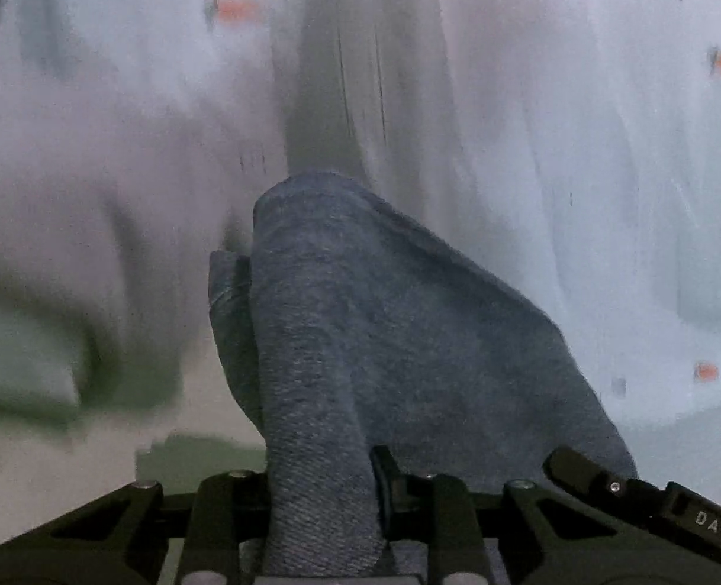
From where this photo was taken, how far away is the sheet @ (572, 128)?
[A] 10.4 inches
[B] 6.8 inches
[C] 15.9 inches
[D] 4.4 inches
[C] 15.9 inches

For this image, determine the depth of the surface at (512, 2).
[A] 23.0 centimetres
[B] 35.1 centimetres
[B] 35.1 centimetres

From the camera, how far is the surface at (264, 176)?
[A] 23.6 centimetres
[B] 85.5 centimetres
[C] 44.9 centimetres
[C] 44.9 centimetres

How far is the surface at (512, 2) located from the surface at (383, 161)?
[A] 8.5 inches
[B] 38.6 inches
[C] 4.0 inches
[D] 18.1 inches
[A] 8.5 inches

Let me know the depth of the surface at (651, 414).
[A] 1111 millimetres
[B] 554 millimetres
[B] 554 millimetres

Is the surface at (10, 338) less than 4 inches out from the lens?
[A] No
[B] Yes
[A] No

